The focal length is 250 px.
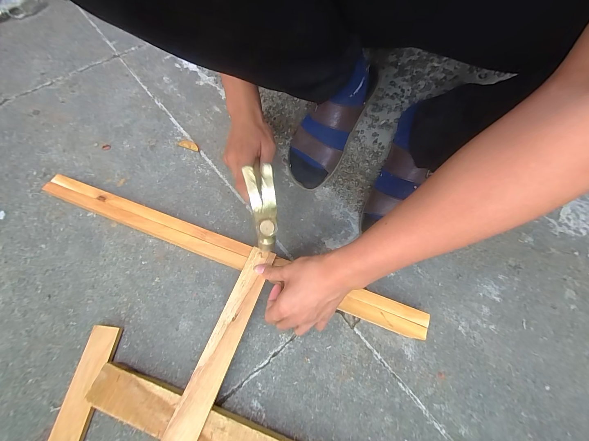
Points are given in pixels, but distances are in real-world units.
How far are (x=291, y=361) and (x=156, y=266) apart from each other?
27.0cm

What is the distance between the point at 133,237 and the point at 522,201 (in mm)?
522

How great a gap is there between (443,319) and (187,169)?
0.533m

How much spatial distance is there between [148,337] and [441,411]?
1.425ft

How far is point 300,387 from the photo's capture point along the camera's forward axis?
351 mm

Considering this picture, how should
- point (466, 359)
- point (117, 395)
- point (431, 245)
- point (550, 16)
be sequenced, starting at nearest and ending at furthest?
point (431, 245) < point (550, 16) < point (117, 395) < point (466, 359)

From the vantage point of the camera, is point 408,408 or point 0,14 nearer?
point 408,408

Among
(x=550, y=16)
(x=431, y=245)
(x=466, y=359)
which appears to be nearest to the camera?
(x=431, y=245)

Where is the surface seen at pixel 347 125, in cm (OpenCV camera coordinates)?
(9.5, -16.9, 44.7)

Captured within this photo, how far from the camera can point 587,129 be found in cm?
13.7

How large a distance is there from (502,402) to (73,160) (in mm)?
863

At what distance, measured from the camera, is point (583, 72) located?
0.135 metres

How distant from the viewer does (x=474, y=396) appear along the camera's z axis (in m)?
0.351

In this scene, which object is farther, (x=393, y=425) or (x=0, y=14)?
(x=0, y=14)

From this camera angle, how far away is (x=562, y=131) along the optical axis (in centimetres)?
14.4

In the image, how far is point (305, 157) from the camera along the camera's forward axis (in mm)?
465

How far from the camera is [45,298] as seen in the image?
40.9 centimetres

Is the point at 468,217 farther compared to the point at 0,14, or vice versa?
the point at 0,14

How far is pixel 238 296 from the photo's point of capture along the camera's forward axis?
1.209 feet

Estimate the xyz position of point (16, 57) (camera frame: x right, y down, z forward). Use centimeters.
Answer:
(-76.5, -44.9, 68.8)

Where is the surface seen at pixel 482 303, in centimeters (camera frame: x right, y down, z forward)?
(30.4, 13.4, 40.3)

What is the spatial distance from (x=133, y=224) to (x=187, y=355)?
23.3 centimetres

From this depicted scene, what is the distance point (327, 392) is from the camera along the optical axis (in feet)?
1.147
